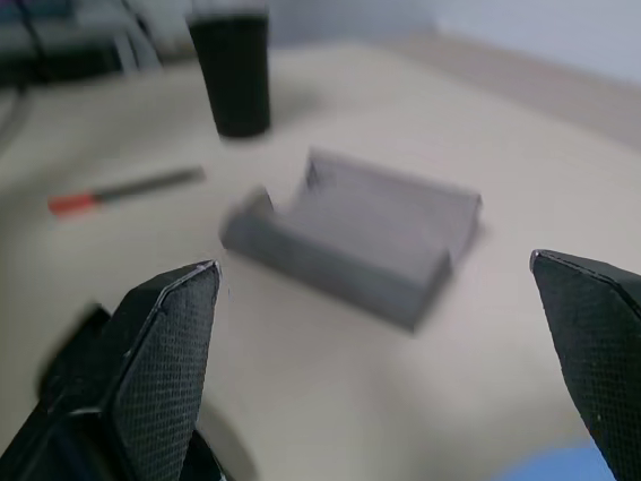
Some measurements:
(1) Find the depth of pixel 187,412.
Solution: 78 millimeters
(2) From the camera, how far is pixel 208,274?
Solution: 96 millimeters
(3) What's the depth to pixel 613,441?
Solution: 70 millimeters
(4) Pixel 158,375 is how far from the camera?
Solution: 67 millimeters
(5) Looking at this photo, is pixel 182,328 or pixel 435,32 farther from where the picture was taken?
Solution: Pixel 435,32
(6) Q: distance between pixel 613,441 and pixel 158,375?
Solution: 74 millimeters
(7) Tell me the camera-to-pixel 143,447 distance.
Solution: 62 millimeters
